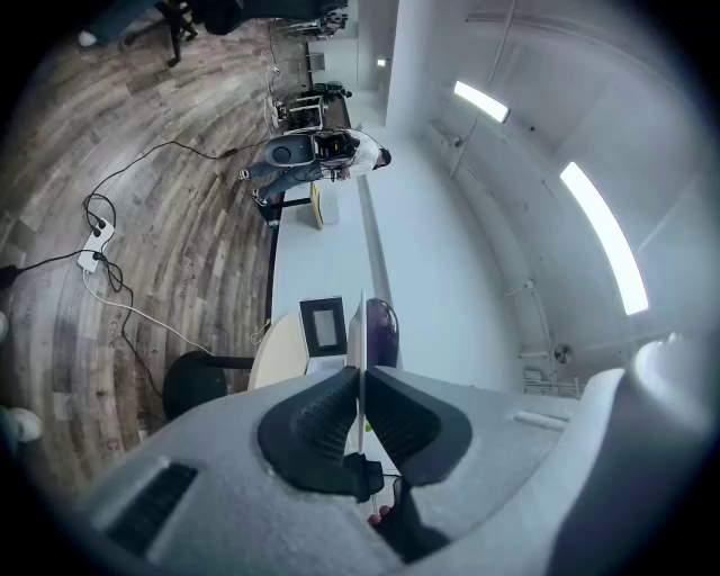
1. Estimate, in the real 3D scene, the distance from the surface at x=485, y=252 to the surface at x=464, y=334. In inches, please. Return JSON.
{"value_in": 49.0}
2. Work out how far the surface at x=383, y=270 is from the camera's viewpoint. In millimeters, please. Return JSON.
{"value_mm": 2086}
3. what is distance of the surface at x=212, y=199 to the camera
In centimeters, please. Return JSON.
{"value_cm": 103.2}
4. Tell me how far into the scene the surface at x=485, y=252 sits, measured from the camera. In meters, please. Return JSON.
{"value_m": 2.068}
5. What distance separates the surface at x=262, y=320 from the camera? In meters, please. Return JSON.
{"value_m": 1.780}
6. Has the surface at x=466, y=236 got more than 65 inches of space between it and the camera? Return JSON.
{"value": true}
